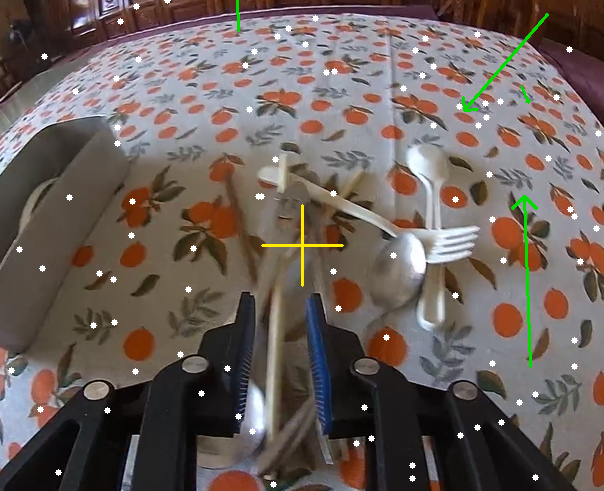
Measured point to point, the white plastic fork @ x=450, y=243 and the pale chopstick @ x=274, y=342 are 4.2 inches apart.
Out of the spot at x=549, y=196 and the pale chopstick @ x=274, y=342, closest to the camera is the pale chopstick @ x=274, y=342.
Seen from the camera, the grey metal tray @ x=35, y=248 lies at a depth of 6.4 inches.
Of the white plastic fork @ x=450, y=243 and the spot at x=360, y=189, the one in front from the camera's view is the white plastic fork @ x=450, y=243.
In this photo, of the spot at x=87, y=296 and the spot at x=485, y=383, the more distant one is the spot at x=87, y=296.
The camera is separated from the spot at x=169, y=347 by 6.4 inches.
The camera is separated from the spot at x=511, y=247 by 7.0 inches.
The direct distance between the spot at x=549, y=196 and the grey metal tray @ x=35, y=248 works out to 15.0 inches.
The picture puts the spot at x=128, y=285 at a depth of 7.4 inches.
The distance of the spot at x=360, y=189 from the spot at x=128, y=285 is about 6.7 inches.
